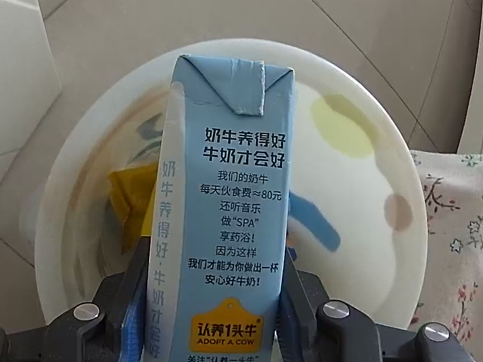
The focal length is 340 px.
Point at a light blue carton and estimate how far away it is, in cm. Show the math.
Pixel: (224, 168)
Opposite edges: (151, 246), (283, 257)
Size in pixels = sqrt((283 - 151)^2 + (257 - 246)^2) = 132 px
Real size ≈ 3.4 cm
Depth = focal length * real size / size in pixels = 340 * 3.4 / 132 = 8.8 cm
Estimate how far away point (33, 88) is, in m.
0.304
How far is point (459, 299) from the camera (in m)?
0.163
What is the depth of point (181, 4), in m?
0.484
